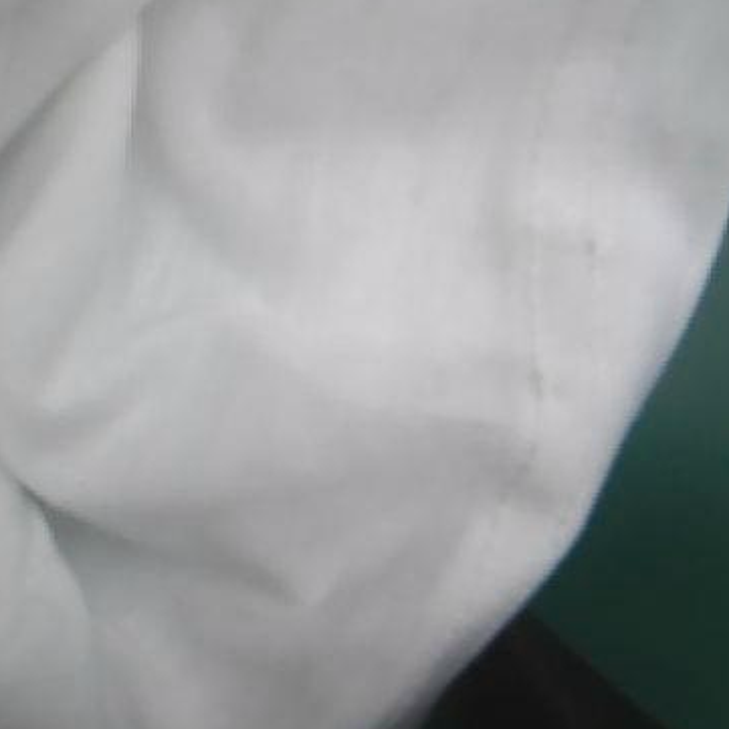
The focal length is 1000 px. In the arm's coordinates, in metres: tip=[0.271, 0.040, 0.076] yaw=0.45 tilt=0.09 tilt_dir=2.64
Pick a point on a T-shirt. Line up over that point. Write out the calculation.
T-shirt: pixel (227, 380)
Where the gripper would land: (277, 675)
Gap right in the image ≈ -0.005 m
Gap up in the image ≈ 0.042 m
Image right, in the arm's axes = (cos(yaw), sin(yaw)) = (cos(0.45), sin(0.45)) = (0.900, 0.435)
Image up, in the arm's axes = (-sin(yaw), cos(yaw)) = (-0.435, 0.900)
Move = gap right × image right + gap up × image up = -0.005 × (0.900, 0.435) + 0.042 × (-0.435, 0.900) = (-0.023, 0.036) m
New position = tip + move = (0.271, 0.040) + (-0.023, 0.036) = (0.248, 0.076) m
Length of the move = √((-0.023)² + 0.036²) = 0.043 m
Already lined up (within 0.02 m)? 0.043 ≥ 0.02, so no
